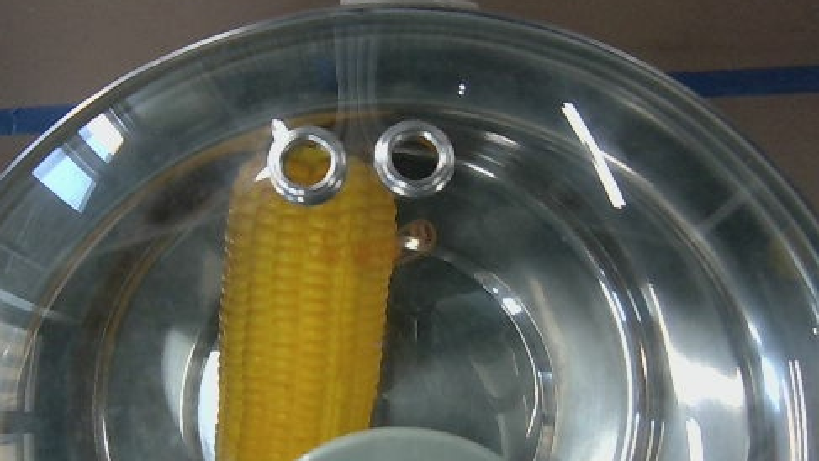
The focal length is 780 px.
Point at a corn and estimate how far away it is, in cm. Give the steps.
Pixel: (305, 298)
Edges: (220, 333), (381, 345)
Apparent size = √((381 - 220)² + (345 - 333)²) = 161 px
Physical size ≈ 4.8 cm
Distance from the camera = focal length × physical size / apparent size = 780 × 4.8 / 161 = 23.3 cm
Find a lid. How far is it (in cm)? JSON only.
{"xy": [550, 268], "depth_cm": 26.5}
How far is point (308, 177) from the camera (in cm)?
19.8
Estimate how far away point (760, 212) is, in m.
0.17
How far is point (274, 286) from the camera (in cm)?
22.0
